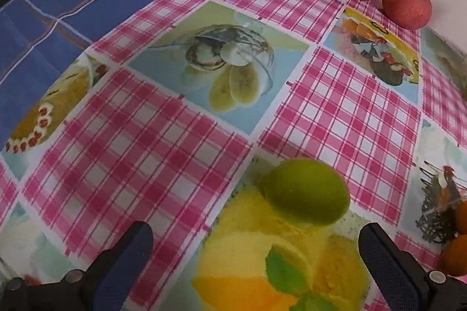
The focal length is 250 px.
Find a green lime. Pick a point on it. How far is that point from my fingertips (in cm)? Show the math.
Where the fingertips would meet: pixel (253, 213), depth: about 13.1 cm
Green lime: pixel (307, 193), depth: about 12.4 cm
Forward = object depth - fingertip depth = 12.4 - 13.1 = -0.7 cm
Right of the fingertips: about 2.8 cm
Down from the fingertips: about -1.2 cm
Straight-line distance = sqrt(forward^2 + right^2 + down^2) = sqrt((-0.7)^2 + 2.8^2 + (-1.2)^2) = 3.1 cm
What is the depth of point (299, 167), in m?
0.129
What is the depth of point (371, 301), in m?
0.133
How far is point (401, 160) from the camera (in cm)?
18.4
